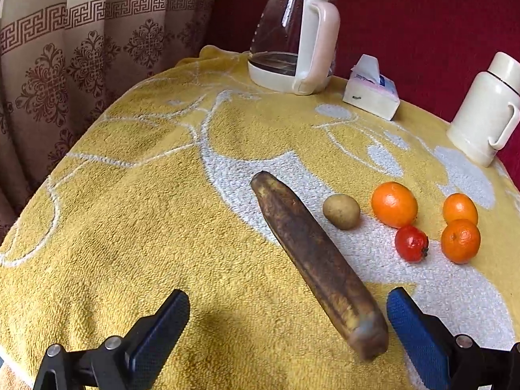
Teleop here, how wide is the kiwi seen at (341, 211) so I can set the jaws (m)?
0.028 metres

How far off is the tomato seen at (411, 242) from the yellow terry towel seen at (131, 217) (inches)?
8.1 inches

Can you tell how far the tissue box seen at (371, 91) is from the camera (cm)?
34.4 centimetres

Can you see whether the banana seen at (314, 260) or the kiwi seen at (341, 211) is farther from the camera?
the kiwi

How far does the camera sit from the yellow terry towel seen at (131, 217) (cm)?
14.9 centimetres

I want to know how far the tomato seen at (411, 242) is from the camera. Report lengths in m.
0.166 metres

